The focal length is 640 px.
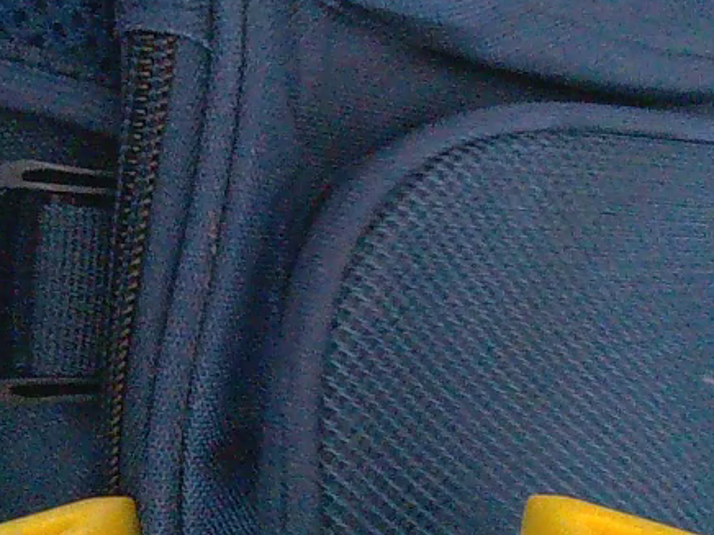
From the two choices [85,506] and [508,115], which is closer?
[85,506]

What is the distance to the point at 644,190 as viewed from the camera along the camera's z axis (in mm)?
116

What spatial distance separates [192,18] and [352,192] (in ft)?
0.105

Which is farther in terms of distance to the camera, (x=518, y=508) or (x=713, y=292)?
(x=713, y=292)

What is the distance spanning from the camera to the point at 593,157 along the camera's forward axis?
4.34 inches

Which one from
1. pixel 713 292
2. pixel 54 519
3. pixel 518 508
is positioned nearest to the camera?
pixel 54 519

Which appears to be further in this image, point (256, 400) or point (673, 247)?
point (673, 247)

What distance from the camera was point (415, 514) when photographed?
3.65 inches

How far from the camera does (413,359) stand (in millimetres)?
94

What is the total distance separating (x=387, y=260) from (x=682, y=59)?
7.6cm

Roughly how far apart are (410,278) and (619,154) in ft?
0.153

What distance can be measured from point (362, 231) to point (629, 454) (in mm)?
63

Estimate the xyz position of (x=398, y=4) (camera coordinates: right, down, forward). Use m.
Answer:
(0.006, -0.040, 0.100)

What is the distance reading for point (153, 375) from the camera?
8.6cm

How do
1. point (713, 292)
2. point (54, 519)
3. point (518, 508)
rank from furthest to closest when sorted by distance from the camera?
point (713, 292) > point (518, 508) > point (54, 519)

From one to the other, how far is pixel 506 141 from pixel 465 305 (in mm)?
26

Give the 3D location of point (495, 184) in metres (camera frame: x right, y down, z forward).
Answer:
(0.021, -0.013, 0.101)

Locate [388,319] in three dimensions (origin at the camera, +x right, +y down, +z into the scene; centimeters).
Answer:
(0.4, 0.8, 9.2)

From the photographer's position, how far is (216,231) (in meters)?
0.087

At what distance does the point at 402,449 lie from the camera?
9.2cm

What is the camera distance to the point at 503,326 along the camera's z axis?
10.2cm

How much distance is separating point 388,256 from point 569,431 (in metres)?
0.044

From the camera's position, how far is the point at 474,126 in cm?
10.0
